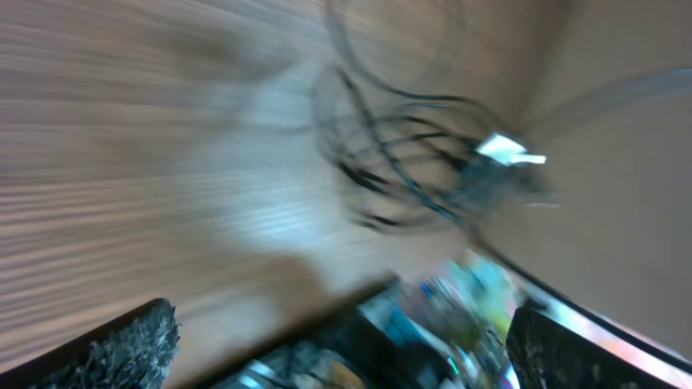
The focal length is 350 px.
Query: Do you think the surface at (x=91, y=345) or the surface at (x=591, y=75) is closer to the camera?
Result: the surface at (x=91, y=345)
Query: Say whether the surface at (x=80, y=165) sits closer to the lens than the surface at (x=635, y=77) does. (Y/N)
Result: Y
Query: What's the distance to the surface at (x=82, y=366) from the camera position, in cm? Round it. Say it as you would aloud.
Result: six centimetres
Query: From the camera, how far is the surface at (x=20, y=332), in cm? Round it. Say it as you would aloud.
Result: twenty-one centimetres
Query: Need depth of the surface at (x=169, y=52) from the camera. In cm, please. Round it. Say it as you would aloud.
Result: twenty-one centimetres
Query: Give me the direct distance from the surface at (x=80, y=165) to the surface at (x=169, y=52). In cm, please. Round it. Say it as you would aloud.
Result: eight centimetres
